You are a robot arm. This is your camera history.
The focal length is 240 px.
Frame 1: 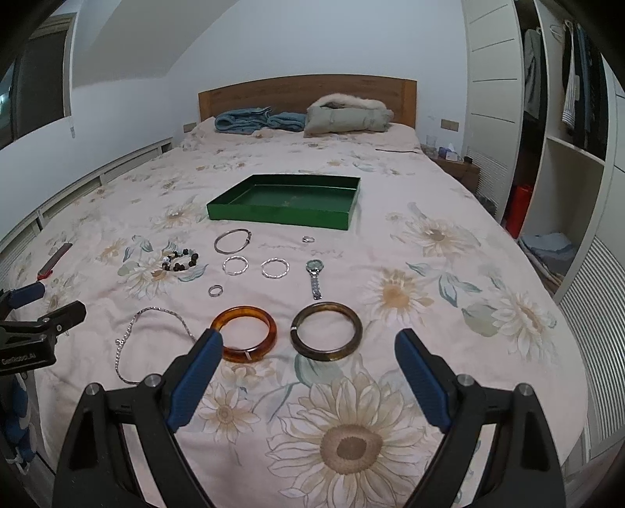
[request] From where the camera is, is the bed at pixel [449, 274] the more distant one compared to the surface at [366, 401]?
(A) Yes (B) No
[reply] A
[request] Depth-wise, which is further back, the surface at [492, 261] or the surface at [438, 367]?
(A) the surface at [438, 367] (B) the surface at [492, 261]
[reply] B
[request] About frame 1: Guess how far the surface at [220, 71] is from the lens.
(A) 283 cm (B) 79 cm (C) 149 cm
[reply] C
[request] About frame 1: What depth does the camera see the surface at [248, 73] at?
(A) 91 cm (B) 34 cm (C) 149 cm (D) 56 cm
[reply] C
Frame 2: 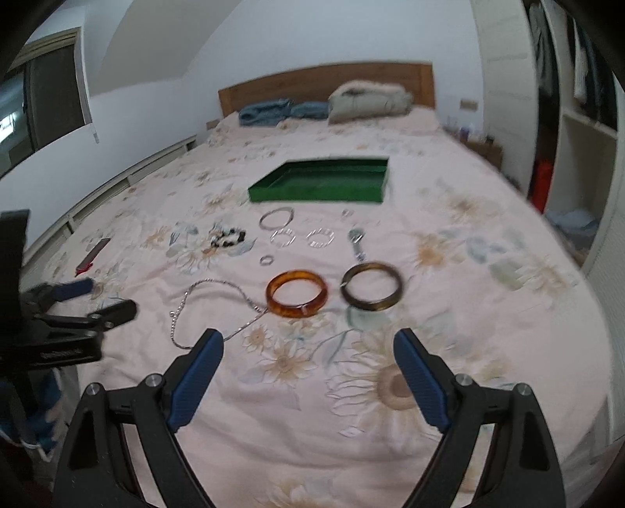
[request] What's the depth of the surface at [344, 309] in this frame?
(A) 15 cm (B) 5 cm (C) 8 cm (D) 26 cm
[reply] D
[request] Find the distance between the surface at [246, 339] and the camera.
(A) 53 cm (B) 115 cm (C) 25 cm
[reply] C
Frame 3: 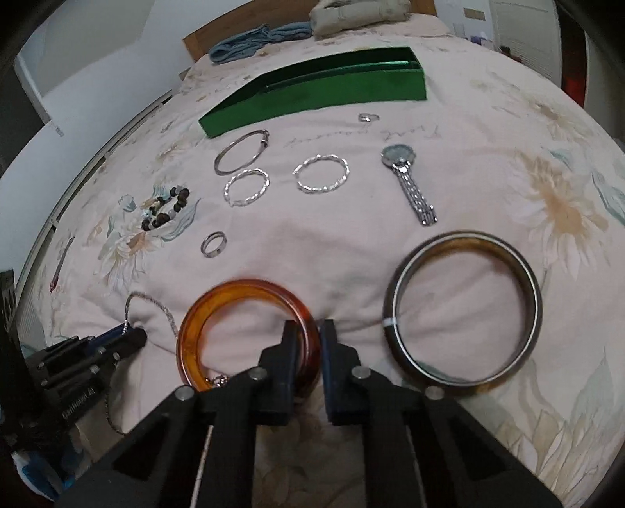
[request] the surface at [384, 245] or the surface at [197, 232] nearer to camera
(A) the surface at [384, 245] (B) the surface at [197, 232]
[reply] A
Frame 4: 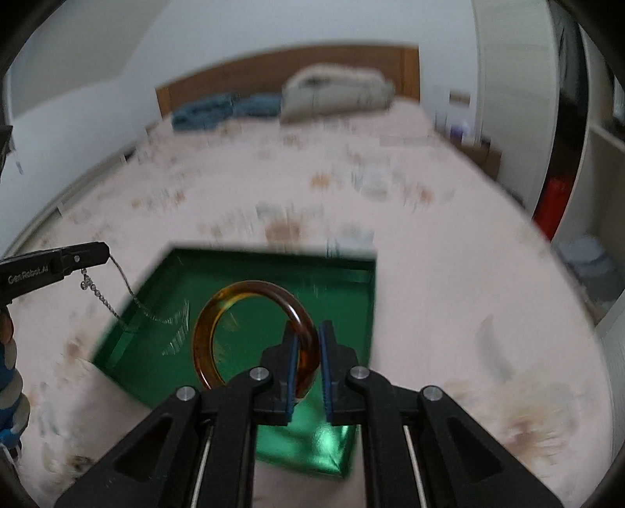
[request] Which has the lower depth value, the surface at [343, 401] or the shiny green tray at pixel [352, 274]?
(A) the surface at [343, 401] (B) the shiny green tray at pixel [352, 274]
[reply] A
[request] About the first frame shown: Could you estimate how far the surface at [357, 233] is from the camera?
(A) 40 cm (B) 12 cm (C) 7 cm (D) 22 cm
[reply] A
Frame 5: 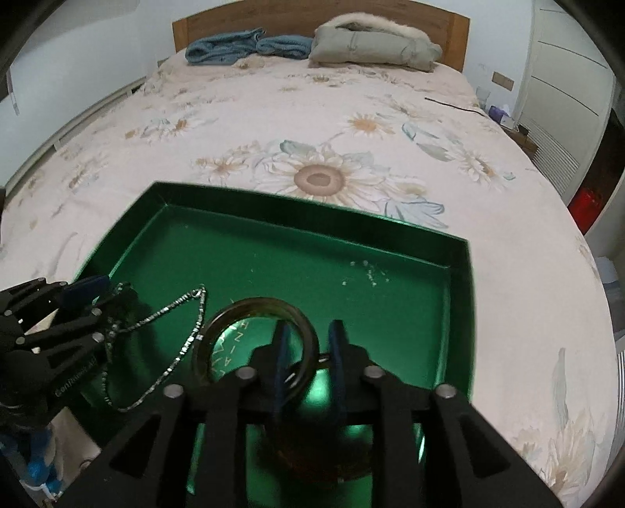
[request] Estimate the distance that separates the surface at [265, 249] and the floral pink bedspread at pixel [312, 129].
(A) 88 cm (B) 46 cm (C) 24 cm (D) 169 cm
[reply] C
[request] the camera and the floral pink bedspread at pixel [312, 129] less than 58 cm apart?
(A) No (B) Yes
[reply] B
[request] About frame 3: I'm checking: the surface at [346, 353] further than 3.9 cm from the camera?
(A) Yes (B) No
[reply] A
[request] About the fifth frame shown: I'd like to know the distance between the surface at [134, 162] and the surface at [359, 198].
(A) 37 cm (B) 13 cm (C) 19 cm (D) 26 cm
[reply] A
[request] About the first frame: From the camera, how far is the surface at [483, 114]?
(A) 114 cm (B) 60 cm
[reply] A
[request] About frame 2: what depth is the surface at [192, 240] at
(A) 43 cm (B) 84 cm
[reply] A
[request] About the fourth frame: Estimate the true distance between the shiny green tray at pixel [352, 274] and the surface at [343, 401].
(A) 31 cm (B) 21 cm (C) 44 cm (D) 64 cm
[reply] B
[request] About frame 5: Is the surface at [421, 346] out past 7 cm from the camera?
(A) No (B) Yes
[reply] B
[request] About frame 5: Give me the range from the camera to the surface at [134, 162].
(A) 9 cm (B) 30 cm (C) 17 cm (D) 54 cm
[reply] B
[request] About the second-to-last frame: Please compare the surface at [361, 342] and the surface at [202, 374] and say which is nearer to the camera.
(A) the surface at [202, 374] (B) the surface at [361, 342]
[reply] A
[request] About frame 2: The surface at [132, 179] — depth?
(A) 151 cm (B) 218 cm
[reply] A
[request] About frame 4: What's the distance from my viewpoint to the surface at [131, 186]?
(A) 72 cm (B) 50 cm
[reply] A
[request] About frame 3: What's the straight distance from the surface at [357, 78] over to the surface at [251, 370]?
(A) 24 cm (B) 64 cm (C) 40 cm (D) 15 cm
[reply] A
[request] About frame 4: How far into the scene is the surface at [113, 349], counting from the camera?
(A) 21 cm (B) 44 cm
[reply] A
